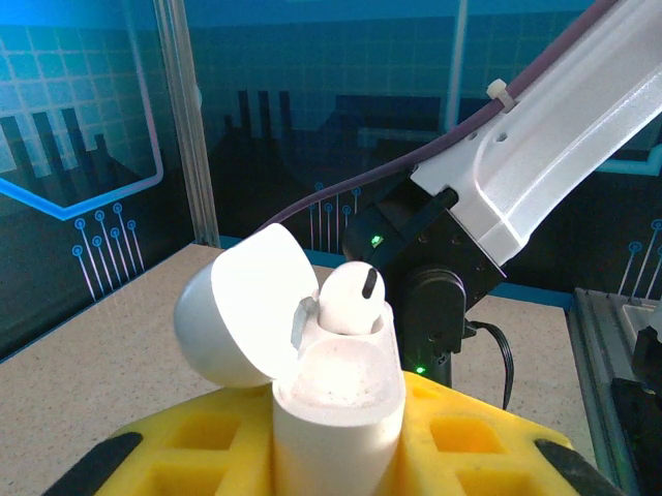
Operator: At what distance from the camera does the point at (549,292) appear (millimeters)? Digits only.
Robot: 668
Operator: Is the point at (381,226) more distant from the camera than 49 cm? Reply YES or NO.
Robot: NO
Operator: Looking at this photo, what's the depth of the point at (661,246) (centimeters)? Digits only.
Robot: 58.1
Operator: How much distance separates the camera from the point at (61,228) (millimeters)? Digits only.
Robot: 609
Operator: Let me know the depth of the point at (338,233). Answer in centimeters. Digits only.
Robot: 78.6
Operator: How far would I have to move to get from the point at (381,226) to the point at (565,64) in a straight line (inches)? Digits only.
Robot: 4.6
